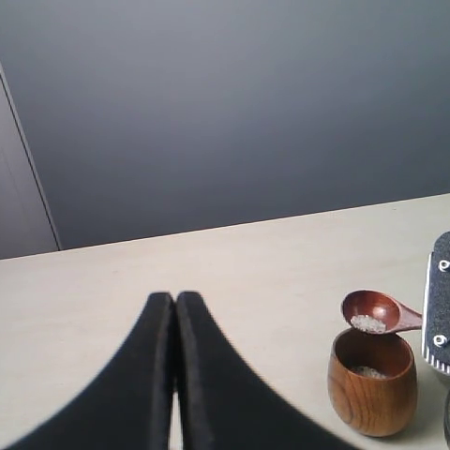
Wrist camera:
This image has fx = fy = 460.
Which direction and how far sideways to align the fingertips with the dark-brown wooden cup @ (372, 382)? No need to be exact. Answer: 0.16 m right
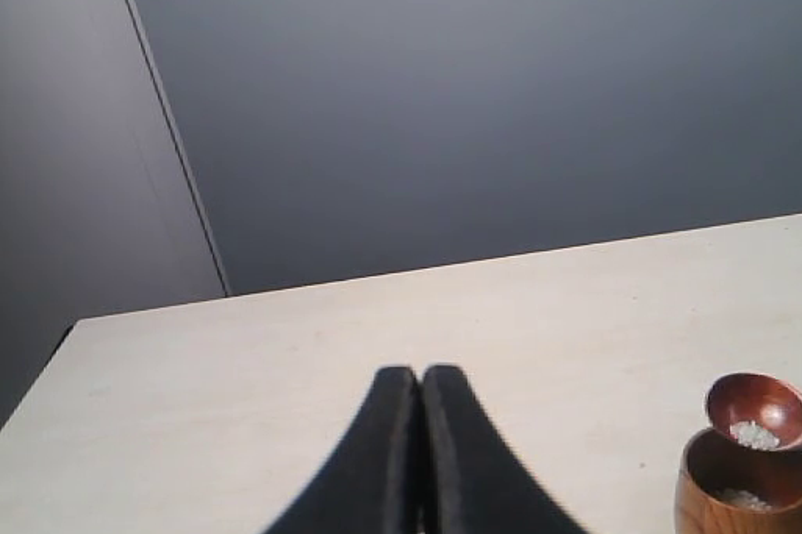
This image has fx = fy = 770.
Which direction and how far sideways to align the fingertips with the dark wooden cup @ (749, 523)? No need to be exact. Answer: 0.16 m right
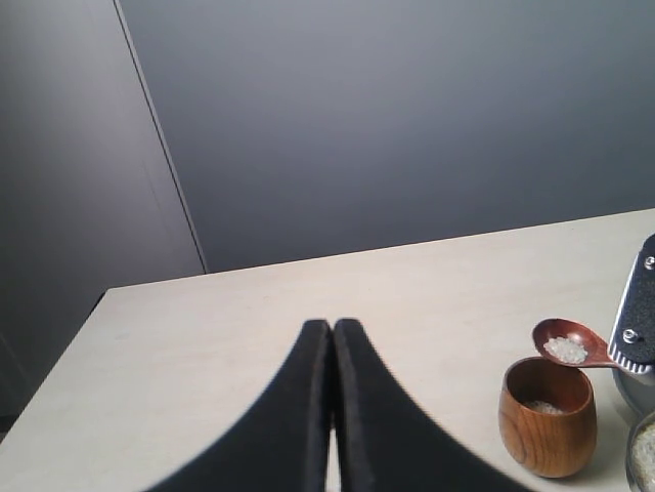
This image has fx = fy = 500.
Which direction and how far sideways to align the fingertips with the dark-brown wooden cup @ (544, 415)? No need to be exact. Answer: 0.16 m right
